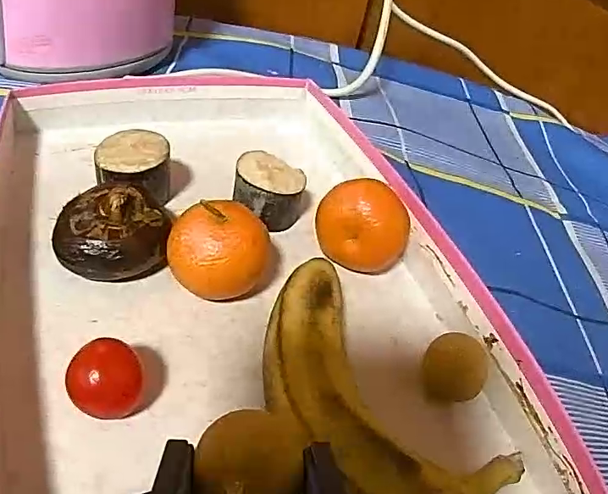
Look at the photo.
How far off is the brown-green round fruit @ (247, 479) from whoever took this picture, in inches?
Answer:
Maybe 4.0 in.
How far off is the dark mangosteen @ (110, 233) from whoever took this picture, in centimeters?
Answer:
Looks like 18.9 cm.
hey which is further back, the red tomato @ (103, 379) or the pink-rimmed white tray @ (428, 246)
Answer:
The pink-rimmed white tray is the more distant one.
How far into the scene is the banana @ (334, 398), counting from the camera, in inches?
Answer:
Its depth is about 5.9 in.
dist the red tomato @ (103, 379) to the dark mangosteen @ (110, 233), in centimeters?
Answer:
That's roughly 6.5 cm.
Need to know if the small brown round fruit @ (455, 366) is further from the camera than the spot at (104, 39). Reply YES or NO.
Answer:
NO.
